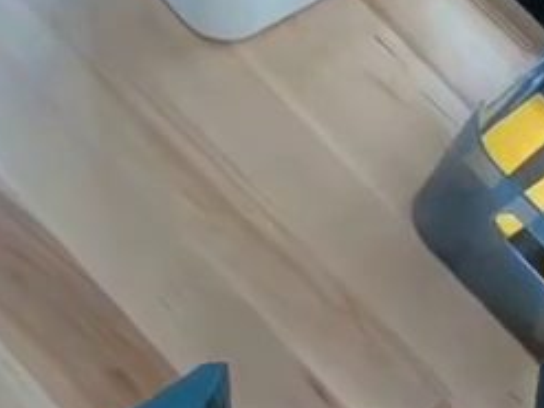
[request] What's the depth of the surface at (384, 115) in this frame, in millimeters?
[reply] 387
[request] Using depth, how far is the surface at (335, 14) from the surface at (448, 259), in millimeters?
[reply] 155
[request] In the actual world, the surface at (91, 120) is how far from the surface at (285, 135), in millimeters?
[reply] 93
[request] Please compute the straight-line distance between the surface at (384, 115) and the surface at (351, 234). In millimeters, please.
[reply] 77
